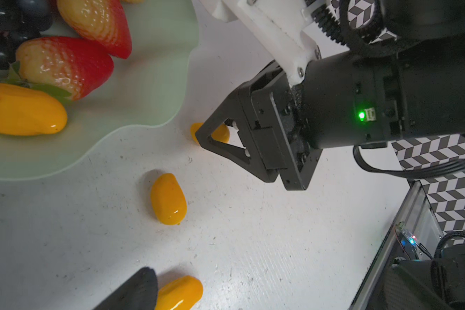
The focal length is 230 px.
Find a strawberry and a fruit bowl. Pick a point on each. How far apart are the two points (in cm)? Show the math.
Strawberry: at (71, 64), depth: about 14.9 cm
Fruit bowl: at (141, 96), depth: about 16.6 cm
Offset across the image: about 4.0 cm
Depth offset = 16.6 - 14.9 = 1.7 cm
Distance = sqrt(offset across the image^2 + depth offset^2) = sqrt(4.0^2 + 1.7^2) = 4.3 cm
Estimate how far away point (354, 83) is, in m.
0.123
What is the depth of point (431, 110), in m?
0.111
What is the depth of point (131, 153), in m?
0.191
